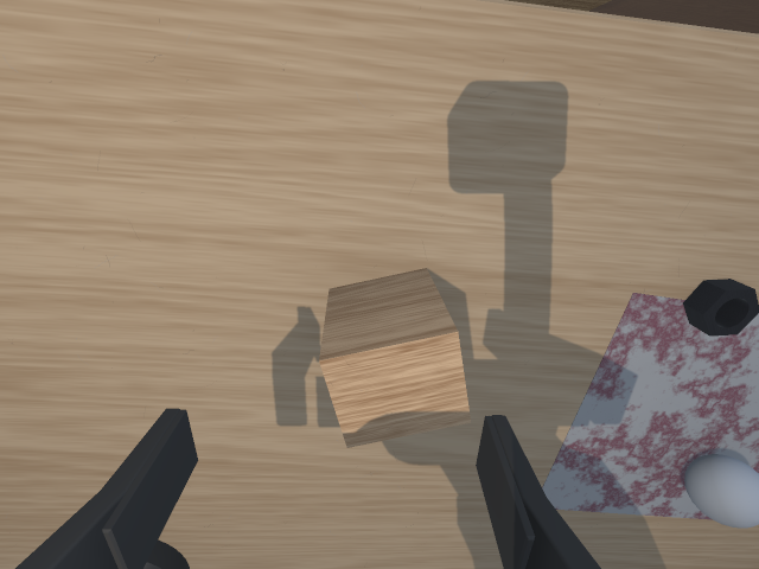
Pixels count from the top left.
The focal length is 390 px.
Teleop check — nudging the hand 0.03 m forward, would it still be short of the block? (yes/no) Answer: yes
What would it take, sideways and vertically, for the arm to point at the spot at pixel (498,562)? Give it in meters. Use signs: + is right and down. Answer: (+0.122, +0.289)
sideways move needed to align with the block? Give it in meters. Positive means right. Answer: +0.019
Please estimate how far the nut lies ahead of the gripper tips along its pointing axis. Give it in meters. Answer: 0.134
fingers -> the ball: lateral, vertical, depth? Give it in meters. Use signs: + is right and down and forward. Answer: (+0.262, +0.161, +0.104)
